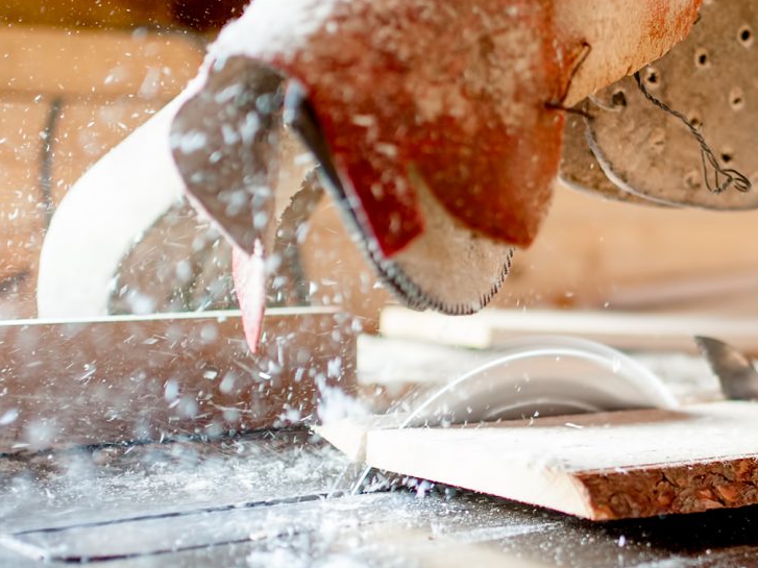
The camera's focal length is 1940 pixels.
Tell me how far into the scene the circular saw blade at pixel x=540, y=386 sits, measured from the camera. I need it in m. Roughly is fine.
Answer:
I'd estimate 1.81 m.
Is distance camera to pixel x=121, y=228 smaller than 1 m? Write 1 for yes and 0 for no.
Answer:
0
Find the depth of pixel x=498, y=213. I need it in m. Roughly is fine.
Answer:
1.44 m or so.
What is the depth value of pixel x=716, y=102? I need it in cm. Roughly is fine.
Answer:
Approximately 188 cm.
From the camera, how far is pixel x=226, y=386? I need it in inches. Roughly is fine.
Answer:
It's roughly 73 in from the lens.
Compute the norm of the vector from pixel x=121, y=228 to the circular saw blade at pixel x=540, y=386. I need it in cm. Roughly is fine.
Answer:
About 43 cm.
